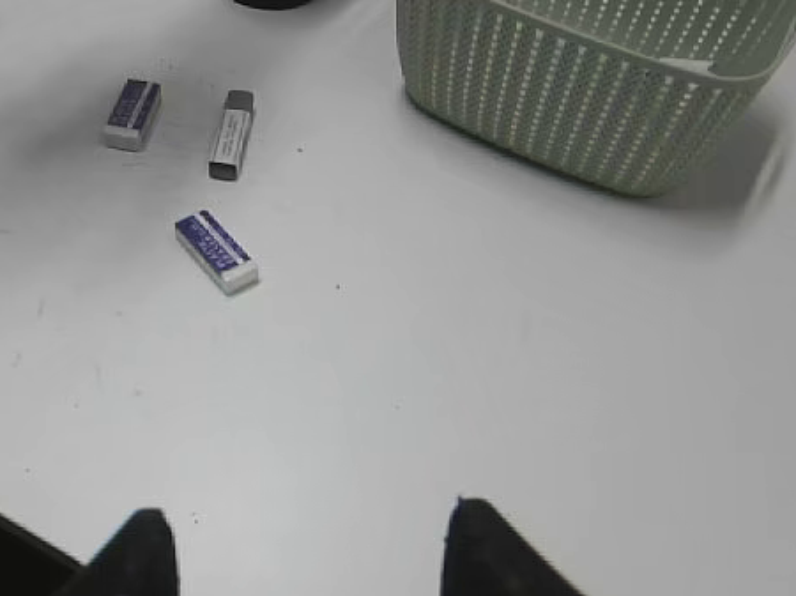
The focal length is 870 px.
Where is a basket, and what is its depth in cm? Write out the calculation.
Location: (604, 106)
Edges: (409, 99), (752, 99)
Apparent size = 752 − 409 = 343 px
True size ≈ 18.1 cm
Depth = focal length × true size / apparent size = 870 × 18.1 / 343 = 45.9 cm
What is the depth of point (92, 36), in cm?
53.8
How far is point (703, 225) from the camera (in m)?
0.476
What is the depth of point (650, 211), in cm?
48.0
